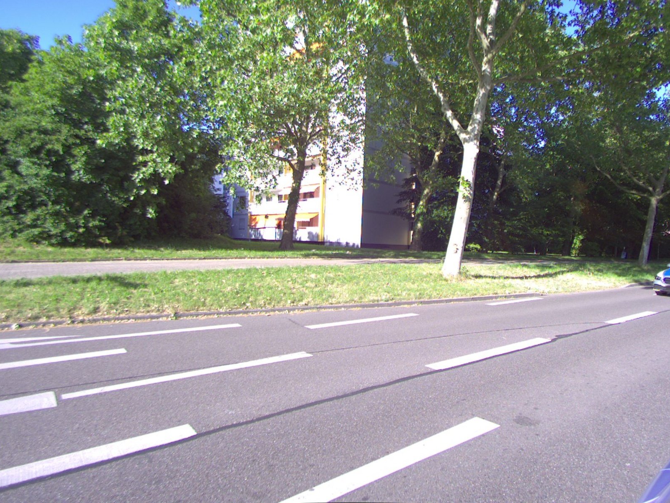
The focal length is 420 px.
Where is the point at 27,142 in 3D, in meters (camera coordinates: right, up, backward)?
(-10.80, 3.69, -15.15)

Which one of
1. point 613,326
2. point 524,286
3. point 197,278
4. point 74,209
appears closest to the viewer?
point 613,326

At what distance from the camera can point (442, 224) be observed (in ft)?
99.1

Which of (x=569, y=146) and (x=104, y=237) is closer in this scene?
(x=104, y=237)

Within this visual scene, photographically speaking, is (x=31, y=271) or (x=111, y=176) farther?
(x=111, y=176)

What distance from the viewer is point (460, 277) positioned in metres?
13.9

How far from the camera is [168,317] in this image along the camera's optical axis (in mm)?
8206

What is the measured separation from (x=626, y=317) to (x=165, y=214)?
60.0 feet

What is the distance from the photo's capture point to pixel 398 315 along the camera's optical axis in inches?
354

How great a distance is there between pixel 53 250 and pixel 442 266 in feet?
43.3

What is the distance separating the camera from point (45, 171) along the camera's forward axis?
14.6 metres

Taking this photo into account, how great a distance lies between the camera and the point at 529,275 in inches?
683

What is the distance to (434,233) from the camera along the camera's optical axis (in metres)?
30.4

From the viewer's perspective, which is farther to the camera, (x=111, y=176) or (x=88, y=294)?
(x=111, y=176)

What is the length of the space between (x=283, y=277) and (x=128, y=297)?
13.4 feet

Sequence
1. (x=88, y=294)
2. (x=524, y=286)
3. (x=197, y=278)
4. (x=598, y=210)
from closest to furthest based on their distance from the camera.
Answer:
(x=88, y=294), (x=197, y=278), (x=524, y=286), (x=598, y=210)

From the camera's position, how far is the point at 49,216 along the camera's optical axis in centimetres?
1487

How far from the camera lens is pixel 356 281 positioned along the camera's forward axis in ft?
40.1

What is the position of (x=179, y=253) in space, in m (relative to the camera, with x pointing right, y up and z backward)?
(-5.89, -0.09, -16.12)

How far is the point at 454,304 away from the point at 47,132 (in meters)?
15.6

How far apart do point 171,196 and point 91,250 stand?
18.2 ft

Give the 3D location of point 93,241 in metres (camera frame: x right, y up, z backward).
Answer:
(-8.92, 0.35, -15.85)

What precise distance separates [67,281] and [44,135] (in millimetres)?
8741
